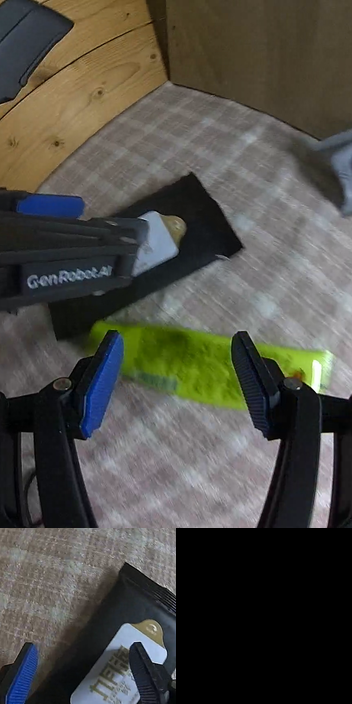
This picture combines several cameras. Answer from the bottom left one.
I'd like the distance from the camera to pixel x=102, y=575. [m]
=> 0.155 metres
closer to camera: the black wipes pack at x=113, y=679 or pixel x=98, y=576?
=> The black wipes pack at x=113, y=679
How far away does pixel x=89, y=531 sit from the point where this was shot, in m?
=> 0.161 metres
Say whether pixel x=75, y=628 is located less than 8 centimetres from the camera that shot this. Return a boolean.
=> False
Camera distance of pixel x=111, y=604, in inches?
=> 5.2 inches
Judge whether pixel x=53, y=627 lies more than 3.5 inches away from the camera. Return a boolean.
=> True
